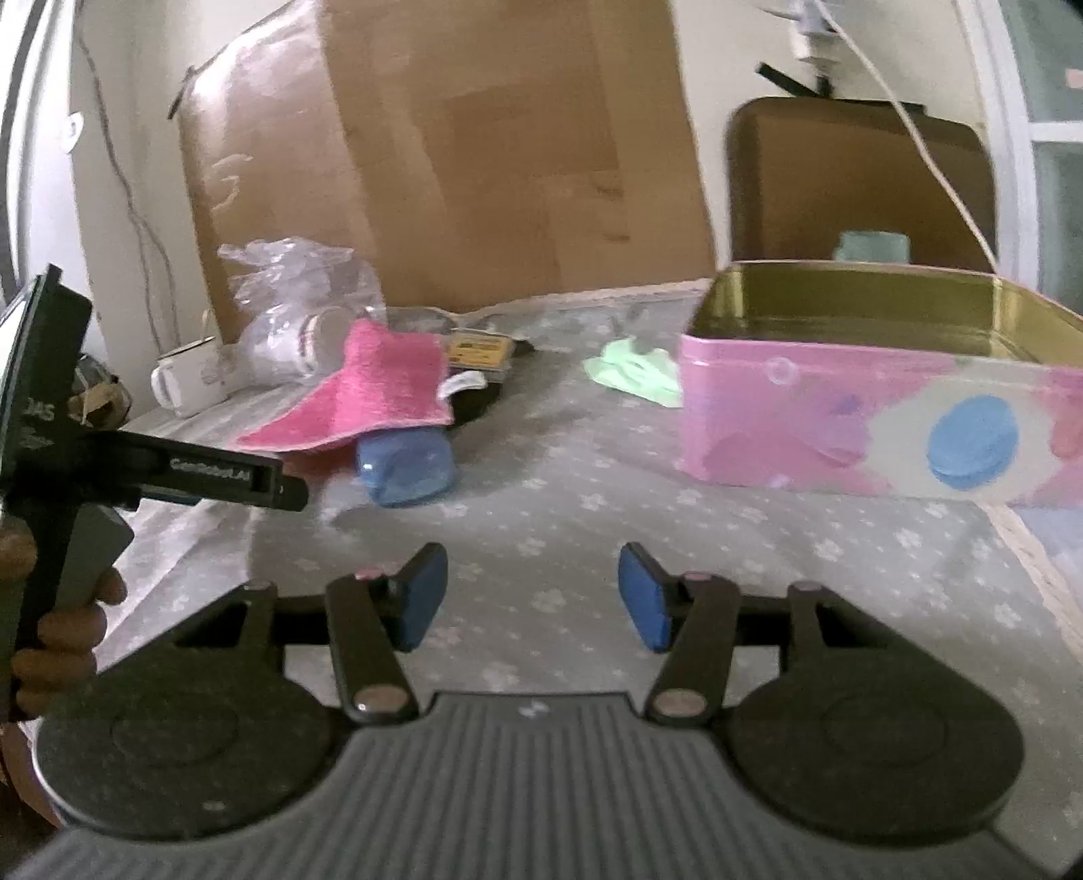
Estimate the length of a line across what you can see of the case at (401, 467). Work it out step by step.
Real span ≈ 5.1 cm
Edges: (356, 474), (454, 461)
Apparent span = √((454 - 356)² + (474 - 461)²) = 99 px
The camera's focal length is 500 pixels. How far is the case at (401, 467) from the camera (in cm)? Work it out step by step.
Distance = focal length × real span / apparent span = 500 × 5.1 / 99 = 25.8 cm
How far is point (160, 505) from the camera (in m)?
0.286
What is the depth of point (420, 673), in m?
0.148
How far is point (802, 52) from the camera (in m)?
0.341
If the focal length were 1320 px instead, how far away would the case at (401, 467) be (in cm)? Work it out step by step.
Distance = focal length × real span / apparent span = 1320 × 5.1 / 99 = 68.0 cm
